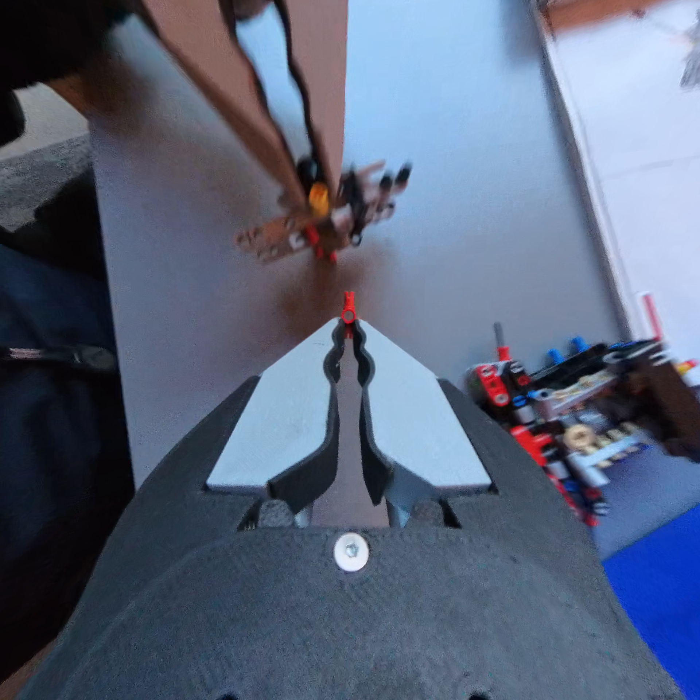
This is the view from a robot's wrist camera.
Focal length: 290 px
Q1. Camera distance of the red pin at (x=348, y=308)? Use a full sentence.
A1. The range from the camera to the red pin at (x=348, y=308) is 149 mm.

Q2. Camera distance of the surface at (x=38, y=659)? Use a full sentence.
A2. The range from the camera to the surface at (x=38, y=659) is 472 mm.

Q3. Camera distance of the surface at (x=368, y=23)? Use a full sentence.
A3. The range from the camera to the surface at (x=368, y=23) is 212 mm.

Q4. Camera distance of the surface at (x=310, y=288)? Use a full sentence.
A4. The range from the camera to the surface at (x=310, y=288) is 201 mm.

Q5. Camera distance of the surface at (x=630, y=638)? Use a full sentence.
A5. The range from the camera to the surface at (x=630, y=638) is 44 mm.

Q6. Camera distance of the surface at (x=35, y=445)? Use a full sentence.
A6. The range from the camera to the surface at (x=35, y=445) is 205 mm.

